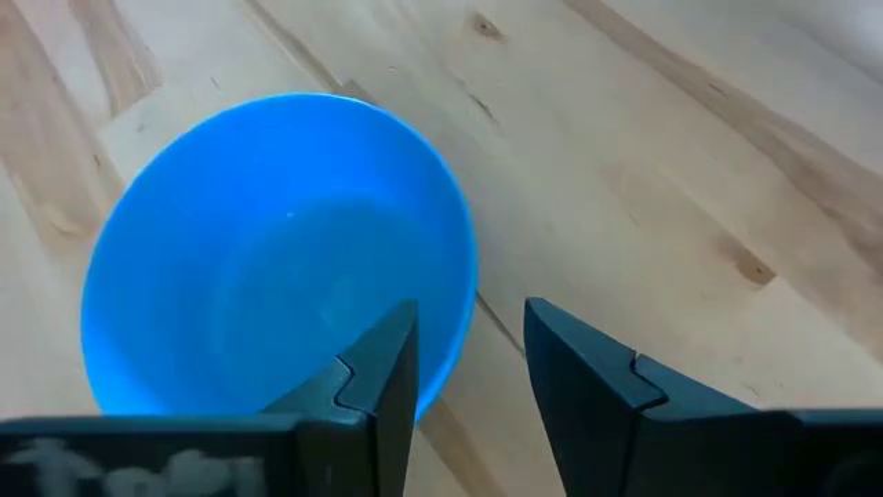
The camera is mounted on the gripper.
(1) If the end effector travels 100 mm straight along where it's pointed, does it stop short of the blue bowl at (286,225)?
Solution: no
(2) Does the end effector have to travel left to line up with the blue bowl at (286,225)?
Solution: yes
